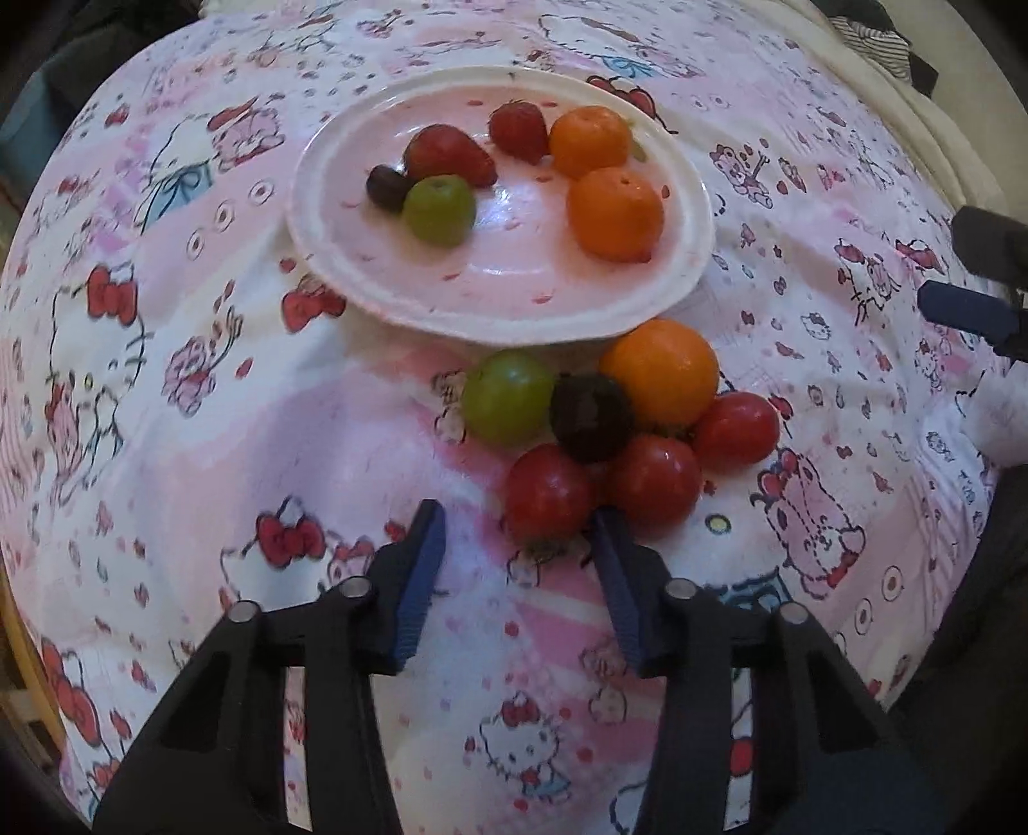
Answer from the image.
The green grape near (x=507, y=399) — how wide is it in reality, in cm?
3 centimetres
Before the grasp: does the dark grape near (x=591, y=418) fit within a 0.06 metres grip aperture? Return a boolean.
true
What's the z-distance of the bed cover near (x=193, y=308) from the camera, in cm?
13 centimetres
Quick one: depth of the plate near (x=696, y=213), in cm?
16 centimetres
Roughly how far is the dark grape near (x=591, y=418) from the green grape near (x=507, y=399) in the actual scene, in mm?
26 millimetres
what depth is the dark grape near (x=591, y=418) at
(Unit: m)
0.11 metres
